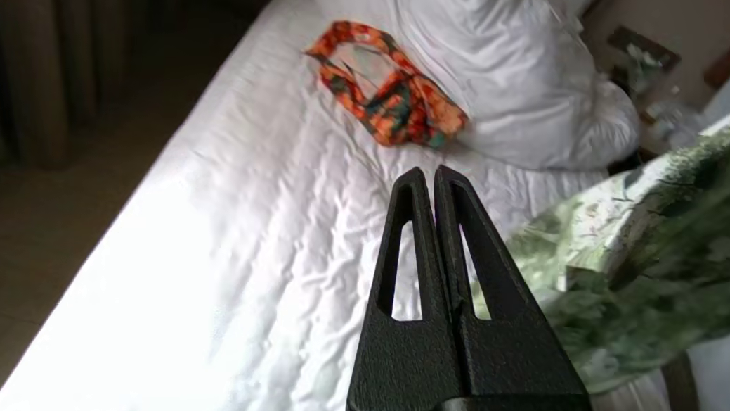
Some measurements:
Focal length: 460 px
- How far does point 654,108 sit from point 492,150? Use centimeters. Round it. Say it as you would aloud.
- one hundred twenty-four centimetres
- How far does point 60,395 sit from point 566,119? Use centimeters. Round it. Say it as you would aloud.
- one hundred twenty-one centimetres
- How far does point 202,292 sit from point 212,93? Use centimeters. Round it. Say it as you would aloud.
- fifty centimetres
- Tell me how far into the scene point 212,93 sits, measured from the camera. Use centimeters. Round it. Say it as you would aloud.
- one hundred four centimetres
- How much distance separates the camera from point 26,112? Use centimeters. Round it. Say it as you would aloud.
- one hundred twenty-seven centimetres
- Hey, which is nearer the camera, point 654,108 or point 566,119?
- point 566,119
